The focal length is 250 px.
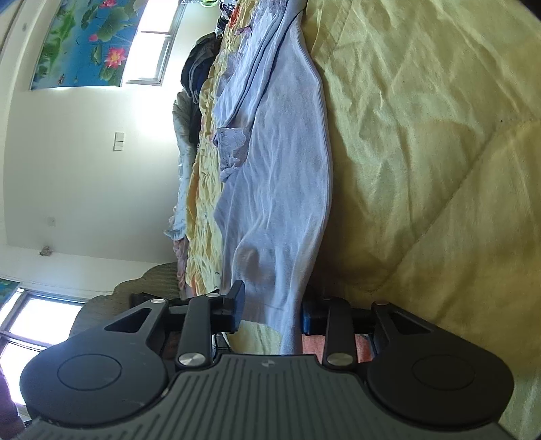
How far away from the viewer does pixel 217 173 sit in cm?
49.6

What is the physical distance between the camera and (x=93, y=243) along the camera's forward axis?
217.5cm

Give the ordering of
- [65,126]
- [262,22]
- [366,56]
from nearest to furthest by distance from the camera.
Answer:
1. [366,56]
2. [262,22]
3. [65,126]

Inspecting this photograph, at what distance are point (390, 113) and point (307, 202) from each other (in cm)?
8.2

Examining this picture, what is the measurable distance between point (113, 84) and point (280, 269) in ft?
8.358

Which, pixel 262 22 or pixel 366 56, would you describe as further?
pixel 262 22

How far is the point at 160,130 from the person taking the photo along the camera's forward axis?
2099 millimetres

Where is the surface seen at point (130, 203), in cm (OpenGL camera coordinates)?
(-135.2, 22.9, -221.0)

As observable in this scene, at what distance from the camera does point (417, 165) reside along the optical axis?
0.090m

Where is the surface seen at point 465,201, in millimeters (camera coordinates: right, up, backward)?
(70, 9, -69)

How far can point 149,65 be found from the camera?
6.071 ft

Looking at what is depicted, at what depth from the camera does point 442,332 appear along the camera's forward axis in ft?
0.199

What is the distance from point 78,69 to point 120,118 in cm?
76.5

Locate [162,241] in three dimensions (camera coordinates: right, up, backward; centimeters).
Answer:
(-109.4, -14.9, -244.5)

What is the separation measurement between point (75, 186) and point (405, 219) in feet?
8.875

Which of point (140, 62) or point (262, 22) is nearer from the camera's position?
point (262, 22)

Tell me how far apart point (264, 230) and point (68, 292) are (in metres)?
2.170

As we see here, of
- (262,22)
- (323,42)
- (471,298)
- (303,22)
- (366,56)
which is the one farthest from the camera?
(262,22)

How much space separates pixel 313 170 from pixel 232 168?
0.181 meters

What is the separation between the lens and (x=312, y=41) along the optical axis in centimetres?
16.4

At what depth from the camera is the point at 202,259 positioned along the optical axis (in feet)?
2.001

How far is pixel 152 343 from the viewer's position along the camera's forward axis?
62 mm

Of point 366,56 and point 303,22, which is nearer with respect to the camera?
point 366,56
